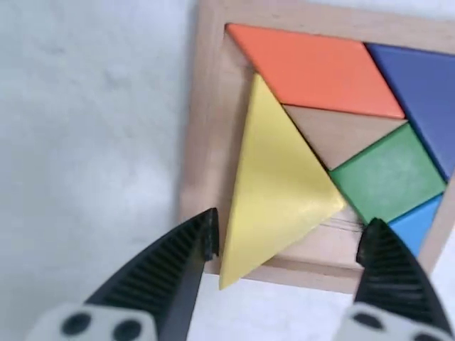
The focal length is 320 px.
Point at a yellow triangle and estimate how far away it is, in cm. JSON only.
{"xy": [274, 185], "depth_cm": 13.7}
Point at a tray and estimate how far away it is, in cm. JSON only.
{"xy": [205, 106], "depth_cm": 13.2}
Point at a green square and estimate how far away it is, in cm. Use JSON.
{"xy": [387, 175], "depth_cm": 13.4}
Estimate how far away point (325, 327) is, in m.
0.18
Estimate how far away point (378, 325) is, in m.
0.07
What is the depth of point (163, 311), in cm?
8.0
